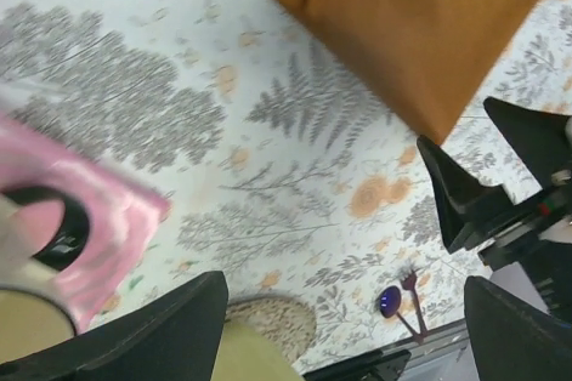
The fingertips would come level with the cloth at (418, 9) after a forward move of 10.7 in.
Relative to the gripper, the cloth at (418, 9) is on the right.
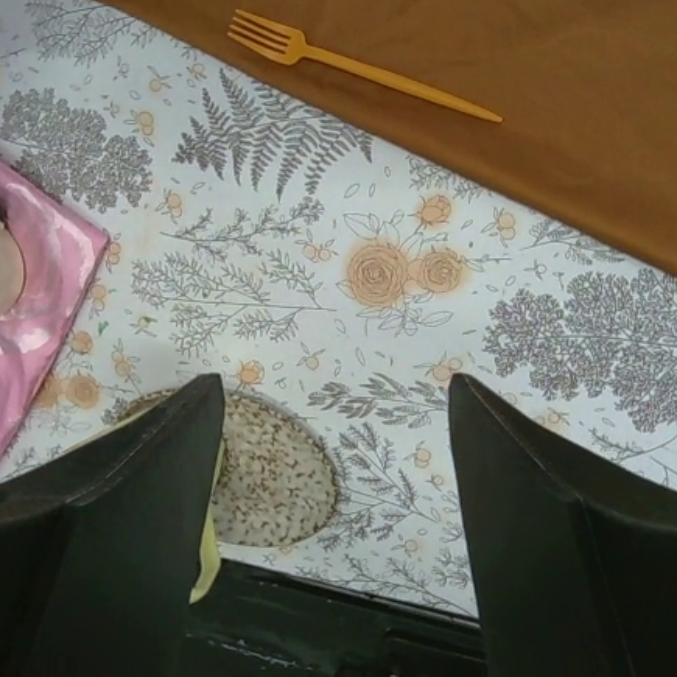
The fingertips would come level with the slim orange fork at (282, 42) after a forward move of 11.8 in.
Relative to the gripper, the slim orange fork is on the left.
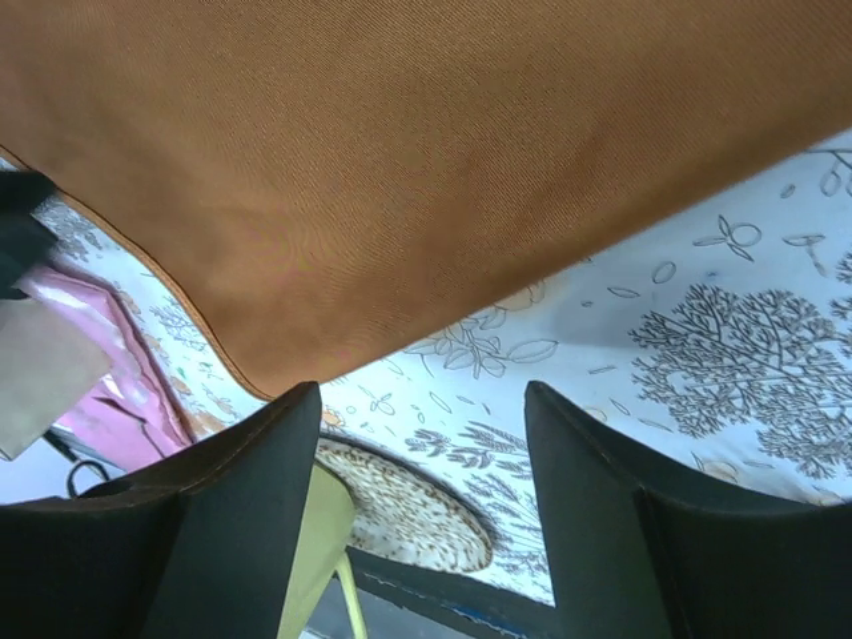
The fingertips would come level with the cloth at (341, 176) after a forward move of 2.1 in.
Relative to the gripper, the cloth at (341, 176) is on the left.
